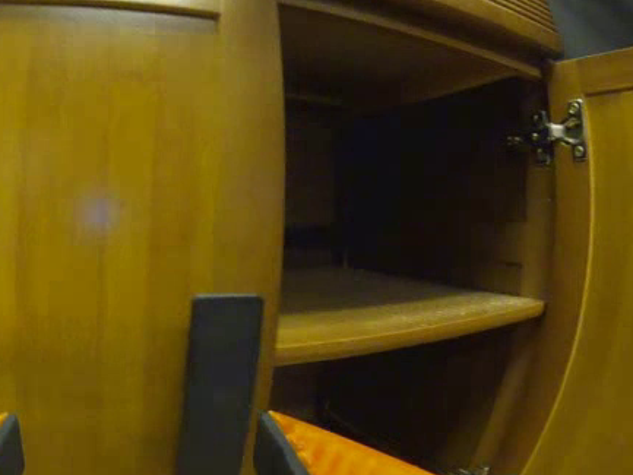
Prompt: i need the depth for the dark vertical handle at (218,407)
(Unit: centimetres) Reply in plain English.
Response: 19.3 cm.

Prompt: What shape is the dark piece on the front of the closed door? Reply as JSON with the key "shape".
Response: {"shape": "rectangle"}

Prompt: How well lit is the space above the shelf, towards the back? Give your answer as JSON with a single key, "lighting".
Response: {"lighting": "dim"}

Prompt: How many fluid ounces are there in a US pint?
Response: There are 16 US fluid ounces in a US pint.

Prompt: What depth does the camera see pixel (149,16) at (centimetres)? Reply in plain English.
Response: The camera is 19.0 cm from pixel (149,16).

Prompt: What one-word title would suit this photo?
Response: Cabinet

